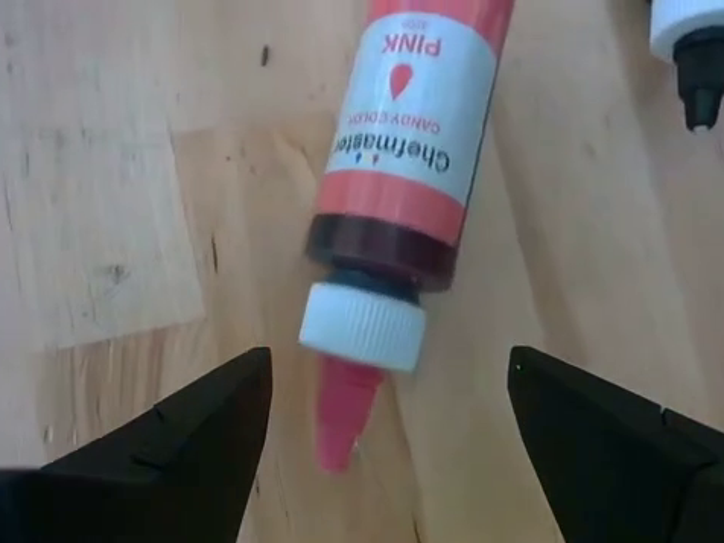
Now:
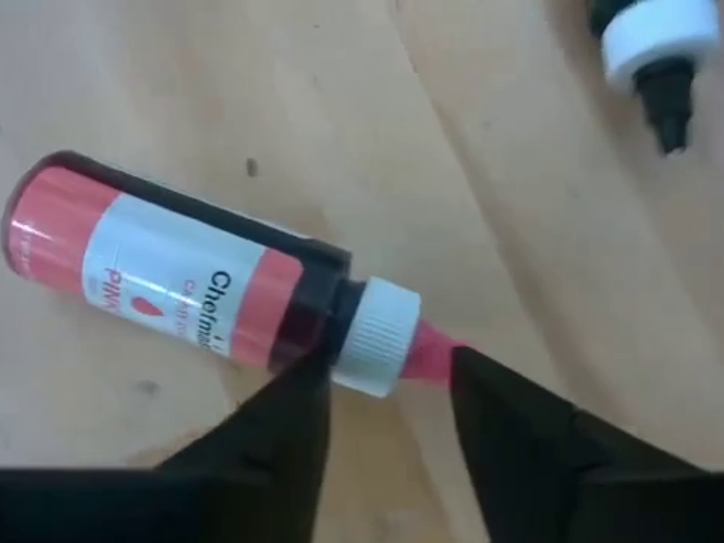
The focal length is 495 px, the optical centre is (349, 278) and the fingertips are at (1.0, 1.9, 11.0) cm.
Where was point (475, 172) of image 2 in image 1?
[498, 111]
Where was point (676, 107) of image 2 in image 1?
[714, 79]
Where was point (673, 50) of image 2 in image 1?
out of view
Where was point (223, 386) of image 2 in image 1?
[200, 284]
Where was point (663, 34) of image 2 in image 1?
[720, 2]
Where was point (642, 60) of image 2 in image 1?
[691, 24]
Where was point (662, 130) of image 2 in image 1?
[692, 102]
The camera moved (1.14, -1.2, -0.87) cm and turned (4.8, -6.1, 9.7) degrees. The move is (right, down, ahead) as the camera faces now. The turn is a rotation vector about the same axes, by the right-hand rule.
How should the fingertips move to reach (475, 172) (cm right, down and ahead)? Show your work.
Same point in image 1: (498, 111)
Lens distortion: small
With the camera's turn undone = (498, 111) rotated by (-4.8, 6.1, -9.7) degrees = (525, 124)
Shift in x = 525 - 475 = 50 px
Pixels from centre = 525 - 349 = 176 px
Depth = (focal length * move right - pixels from centre * move ahead) / shift = (495 * 1.14 - 176 * (-0.87)) / 50 = (564.3 - (-153.12)) / 50 = 717.42 / 50 = 14.3 cm
Right of the camera = (x - centre x) * depth / focal length = (475 - 349) * 14.3 / 495 = 3.6 cm
Down from the camera = (y - centre y) * depth / focal length = (172 - 278) * 14.3 / 495 = -3.1 cm
Offset = (right, down, depth) - fingertips = (3.6, -3.1, 14.3) - (1.0, 1.9, 11.0) = (2.6, -5.0, 3.3) cm
Between the fingers? no
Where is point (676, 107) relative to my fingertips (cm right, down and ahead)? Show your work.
Same point in image 1: (714, 79)
Lens distortion: small
With the camera's turn undone = (714, 79) rotated by (-4.8, 6.1, -9.7) degrees = (748, 46)
Shift in x = 748 - 676 = 72 px
Pixels from centre = 748 - 349 = 399 px
Depth = (focal length * move right - pixels from centre * move ahead) / shift = (495 * 1.14 - 399 * (-0.87)) / 72 = (564.3 - (-347.13)) / 72 = 911.43 / 72 = 12.7 cm
Right of the camera ~ 8.5 cm
Down from the camera ~ -4.5 cm
Offset = (right, down, depth) - fingertips = (8.5, -4.5, 12.7) - (1.0, 1.9, 11.0) = (7.5, -6.4, 1.7) cm
Between the fingers? no
